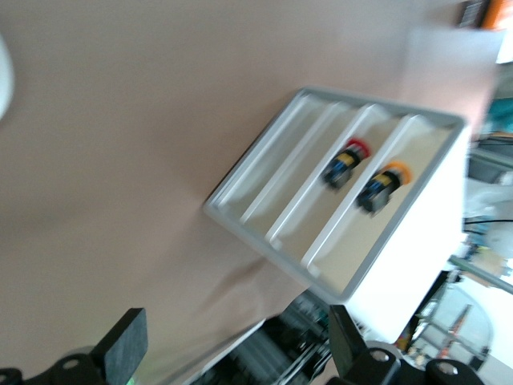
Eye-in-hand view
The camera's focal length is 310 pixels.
Question: What's the planar correction from the current tool axis to the drawer at pixel (264, 164)? No need to be exact. Write numbers in words.
Answer: Right: two centimetres, up: eight centimetres.

Question: Measure the sideways offset of the orange cap at pixel (384, 182) from the jaws. No need to be exact. Write numbers in words.
Answer: Right: seventeen centimetres.

Question: Determine the lateral and vertical displacement of the end effector required to align it with the red cap at pixel (361, 146) in the end effector's frame. No need to be exact. Write numbers in words.
Answer: Right: sixteen centimetres, up: eleven centimetres.

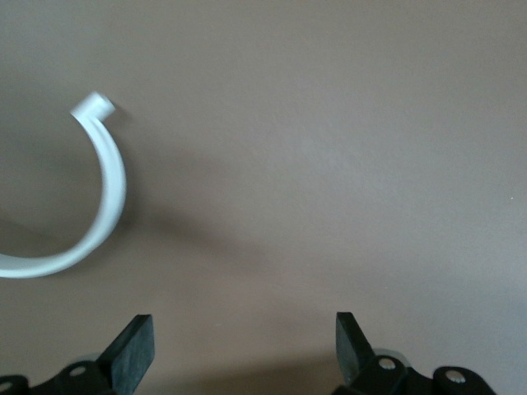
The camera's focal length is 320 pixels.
Question: What's the planar correction from the current tool axis to the white curved hook at pixel (104, 188)? No need to be exact. Write numbers in words.
Answer: Left: thirteen centimetres, up: six centimetres.

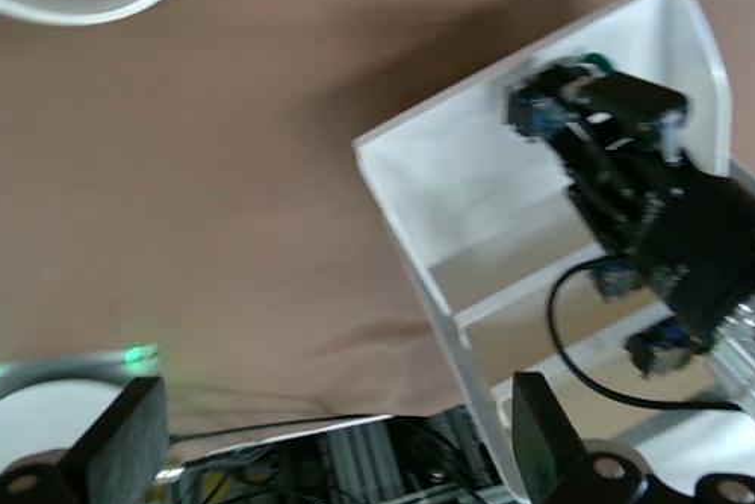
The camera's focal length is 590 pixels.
Question: What's the planar correction from the current tool axis to the drawer at pixel (419, 189)? No need to be exact. Write numbers in words.
Answer: Right: four centimetres, up: two centimetres.

